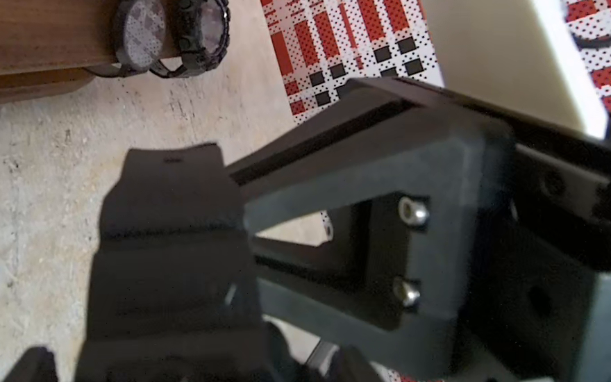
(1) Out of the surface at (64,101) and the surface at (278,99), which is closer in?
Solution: The surface at (64,101).
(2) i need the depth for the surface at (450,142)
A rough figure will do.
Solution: 0.12 metres.
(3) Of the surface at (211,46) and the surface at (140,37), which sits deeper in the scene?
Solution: The surface at (211,46).
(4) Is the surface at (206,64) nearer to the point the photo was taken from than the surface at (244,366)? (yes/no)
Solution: No.
